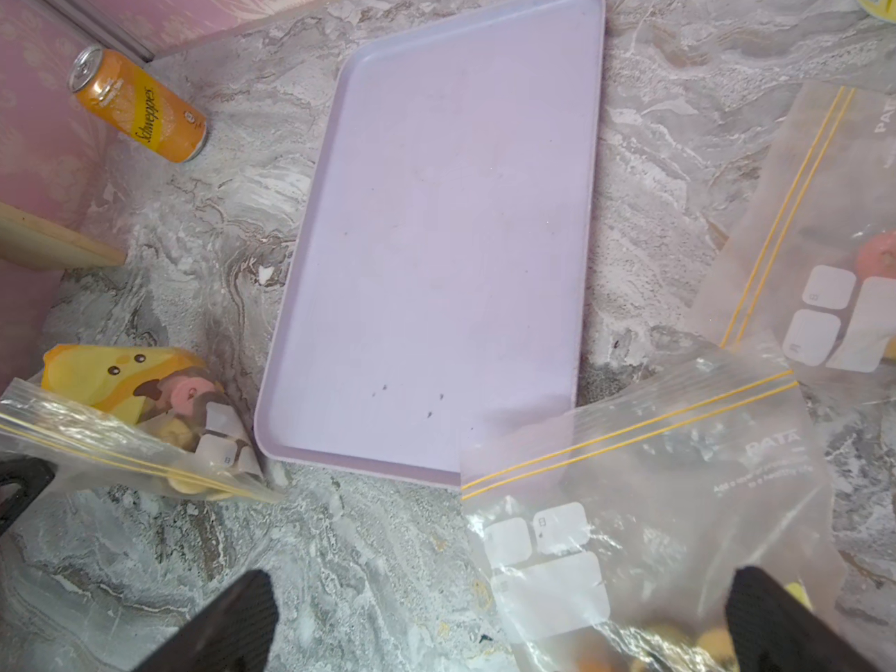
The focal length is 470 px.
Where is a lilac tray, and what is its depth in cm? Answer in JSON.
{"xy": [427, 336], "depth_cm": 35.6}
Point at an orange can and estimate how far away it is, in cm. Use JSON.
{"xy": [113, 87], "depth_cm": 47.0}
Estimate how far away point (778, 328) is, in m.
0.23
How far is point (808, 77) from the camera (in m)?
0.30
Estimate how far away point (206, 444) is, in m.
0.36
